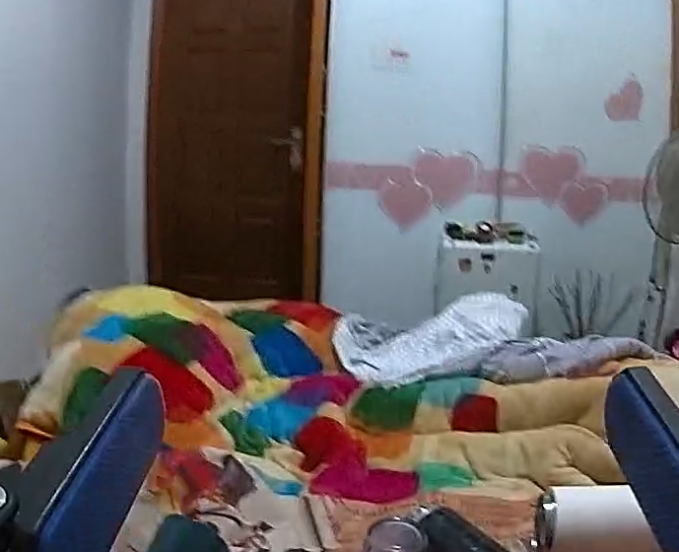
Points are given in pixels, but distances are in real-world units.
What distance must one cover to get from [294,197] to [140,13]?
1.29m

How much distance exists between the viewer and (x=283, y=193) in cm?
304.3

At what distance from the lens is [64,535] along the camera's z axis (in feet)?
0.26

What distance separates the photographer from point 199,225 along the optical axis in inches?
122.67

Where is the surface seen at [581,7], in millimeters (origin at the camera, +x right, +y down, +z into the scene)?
(1003, -1105, 2197)

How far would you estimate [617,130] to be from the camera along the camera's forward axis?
2.31 metres

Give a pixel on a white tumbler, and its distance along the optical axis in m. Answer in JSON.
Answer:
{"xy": [596, 522], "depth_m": 0.520}

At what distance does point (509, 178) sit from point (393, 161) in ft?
1.57

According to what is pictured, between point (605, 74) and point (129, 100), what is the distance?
2331mm

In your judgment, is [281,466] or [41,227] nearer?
[281,466]

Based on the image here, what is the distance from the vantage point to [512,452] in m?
0.91

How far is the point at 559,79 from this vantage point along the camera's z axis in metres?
2.28

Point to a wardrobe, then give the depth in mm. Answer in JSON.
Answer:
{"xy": [498, 87], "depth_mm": 2304}

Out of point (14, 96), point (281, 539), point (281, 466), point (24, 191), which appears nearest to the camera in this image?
point (281, 539)

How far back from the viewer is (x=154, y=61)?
9.550 ft

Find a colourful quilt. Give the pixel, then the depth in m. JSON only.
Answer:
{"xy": [345, 404], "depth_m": 1.098}

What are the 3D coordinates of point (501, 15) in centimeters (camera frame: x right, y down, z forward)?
(65.0, -105.1, 223.3)

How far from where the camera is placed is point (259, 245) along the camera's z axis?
3112 mm

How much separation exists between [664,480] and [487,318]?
1.26 metres

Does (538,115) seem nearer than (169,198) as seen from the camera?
Yes
